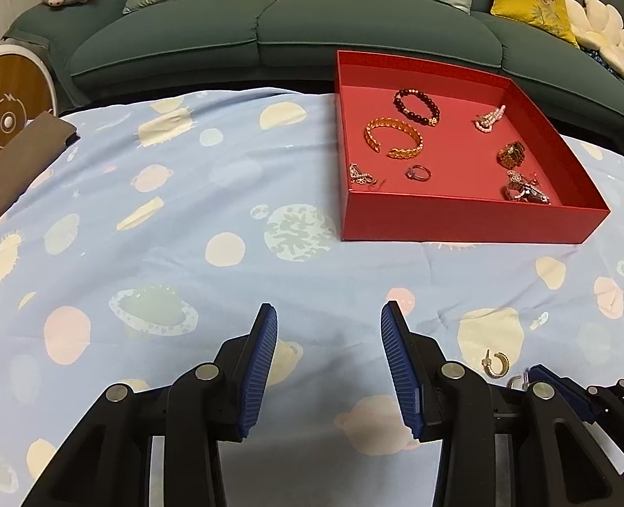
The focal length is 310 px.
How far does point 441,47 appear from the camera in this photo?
654 mm

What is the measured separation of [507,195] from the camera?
245 millimetres

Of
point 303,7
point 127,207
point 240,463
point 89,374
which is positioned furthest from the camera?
point 303,7

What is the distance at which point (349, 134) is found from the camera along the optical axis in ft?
0.94

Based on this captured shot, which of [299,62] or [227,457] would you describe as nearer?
[227,457]

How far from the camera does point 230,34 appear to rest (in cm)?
67.3

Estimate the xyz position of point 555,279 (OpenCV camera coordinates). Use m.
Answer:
(0.197, 0.024, 0.198)

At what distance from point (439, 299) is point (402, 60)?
0.29m

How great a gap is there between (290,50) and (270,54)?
5.8cm

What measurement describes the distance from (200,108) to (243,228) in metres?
0.18

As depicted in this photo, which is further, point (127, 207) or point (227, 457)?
point (127, 207)

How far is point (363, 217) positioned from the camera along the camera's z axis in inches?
7.74

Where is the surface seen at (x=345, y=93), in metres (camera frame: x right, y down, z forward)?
(0.038, -0.189, 0.334)

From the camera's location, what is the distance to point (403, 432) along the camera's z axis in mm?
149

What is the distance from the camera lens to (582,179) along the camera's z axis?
209 millimetres

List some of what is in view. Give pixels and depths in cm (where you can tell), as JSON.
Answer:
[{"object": "gold bracelet", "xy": [393, 138]}, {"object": "red tray", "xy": [468, 218], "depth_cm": 19.3}, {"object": "dark bead bracelet", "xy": [416, 104]}, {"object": "green sofa", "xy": [276, 22], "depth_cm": 66.3}]

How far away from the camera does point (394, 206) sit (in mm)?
187

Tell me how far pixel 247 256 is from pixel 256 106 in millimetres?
196
